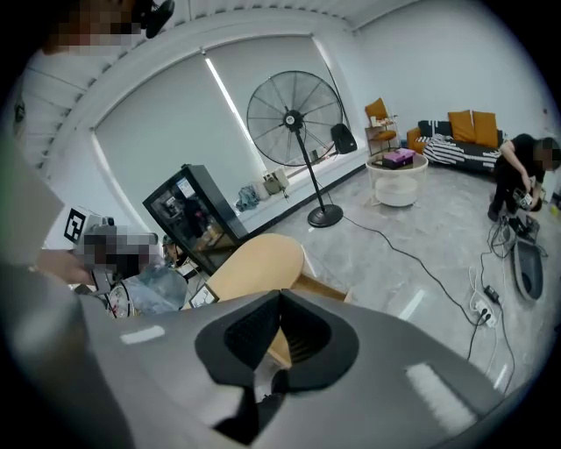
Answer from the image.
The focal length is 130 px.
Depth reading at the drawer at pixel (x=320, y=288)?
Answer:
536 mm.
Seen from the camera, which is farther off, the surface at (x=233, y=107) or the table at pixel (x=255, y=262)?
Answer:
The surface at (x=233, y=107).
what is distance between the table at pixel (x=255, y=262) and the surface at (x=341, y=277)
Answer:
616 mm.
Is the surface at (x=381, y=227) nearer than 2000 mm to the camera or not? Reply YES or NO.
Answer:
YES.
